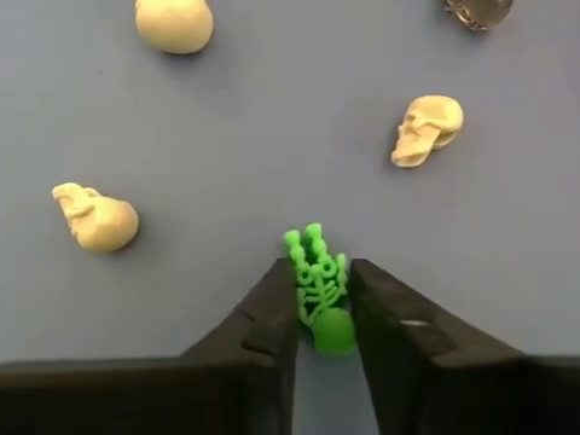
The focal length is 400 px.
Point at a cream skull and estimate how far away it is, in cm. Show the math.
Pixel: (433, 121)
Endpoints: (409, 167), (445, 97)
Apparent span = √((445 - 409)² + (167 - 97)²) = 79 px
True span ≈ 2.2 cm
Depth = focal length · true span / apparent span = 400 · 2.2 / 79 = 11.1 cm
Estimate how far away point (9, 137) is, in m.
0.12
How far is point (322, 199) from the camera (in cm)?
11.6
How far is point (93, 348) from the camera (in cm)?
10.4
